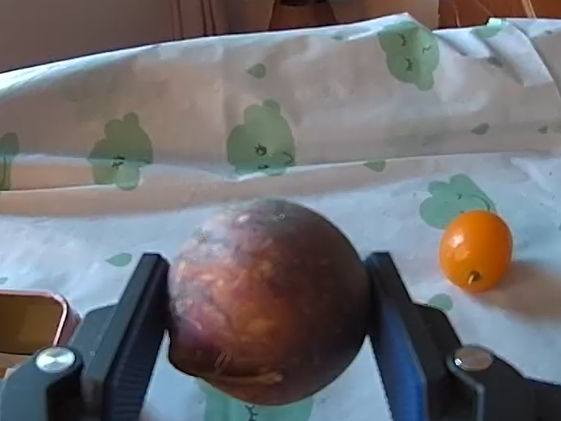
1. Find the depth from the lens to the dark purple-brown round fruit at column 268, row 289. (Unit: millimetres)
It's about 91 millimetres away.
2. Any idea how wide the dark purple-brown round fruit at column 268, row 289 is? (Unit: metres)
I'd say 0.042 metres.
